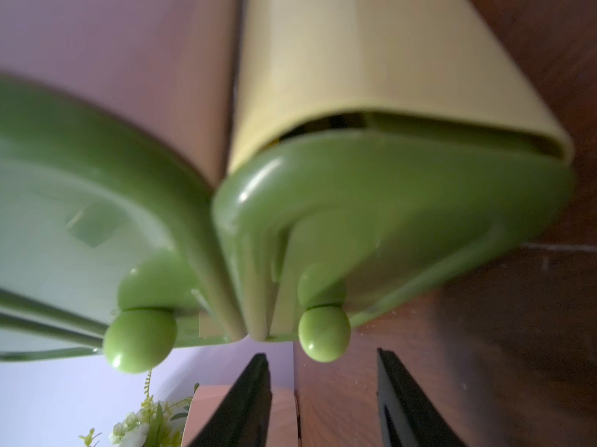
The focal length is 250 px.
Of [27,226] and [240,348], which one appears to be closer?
[27,226]

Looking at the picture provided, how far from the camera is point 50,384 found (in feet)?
1.94

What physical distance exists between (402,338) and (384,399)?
62 mm

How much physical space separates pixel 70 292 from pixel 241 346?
60.1 cm

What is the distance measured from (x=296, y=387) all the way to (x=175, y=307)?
0.48m

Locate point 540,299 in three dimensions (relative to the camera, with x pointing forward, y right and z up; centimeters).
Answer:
(6.6, 6.8, -2.0)

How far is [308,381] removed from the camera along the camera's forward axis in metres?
0.39

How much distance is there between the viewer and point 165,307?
0.10m

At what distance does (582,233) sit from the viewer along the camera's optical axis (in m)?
0.06

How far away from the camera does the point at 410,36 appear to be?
4.7 cm

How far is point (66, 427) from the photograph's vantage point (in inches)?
22.45

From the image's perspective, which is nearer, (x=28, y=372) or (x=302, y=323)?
(x=302, y=323)

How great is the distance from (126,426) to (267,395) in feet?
1.92

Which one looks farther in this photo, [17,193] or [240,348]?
[240,348]

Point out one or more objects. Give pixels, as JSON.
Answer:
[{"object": "bottom drawer", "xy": [391, 216]}]

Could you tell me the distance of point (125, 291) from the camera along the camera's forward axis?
8.6cm

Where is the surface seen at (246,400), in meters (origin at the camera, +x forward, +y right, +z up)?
(0.068, -0.014, -0.045)

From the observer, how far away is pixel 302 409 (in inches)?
16.38
